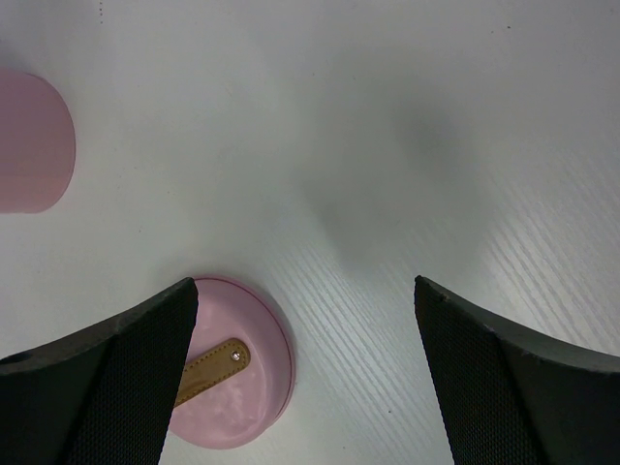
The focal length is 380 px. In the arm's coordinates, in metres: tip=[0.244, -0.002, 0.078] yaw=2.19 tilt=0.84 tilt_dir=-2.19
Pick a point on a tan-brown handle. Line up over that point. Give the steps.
Tan-brown handle: at (227, 358)
Where the gripper would land: (346, 259)
Gap right in the picture ≈ -0.064 m
Gap up in the picture ≈ -0.057 m
Picture right, in the arm's axes = (cos(yaw), sin(yaw)) = (cos(2.19), sin(2.19)) = (-0.580, 0.814)
Picture up, in the arm's axes = (-sin(yaw), cos(yaw)) = (-0.814, -0.580)
Move = gap right · picture right + gap up · picture up = -0.064 · (-0.580, 0.814) + (-0.057) · (-0.814, -0.580) = (0.084, -0.019) m
Goal = tip + move = (0.244, -0.002) + (0.084, -0.019) = (0.328, -0.021) m
Distance to move = √(0.084² + (-0.019)²) = 0.086 m
Lined up to begin with (within 0.02 m)? 0.086 ≥ 0.02, so no
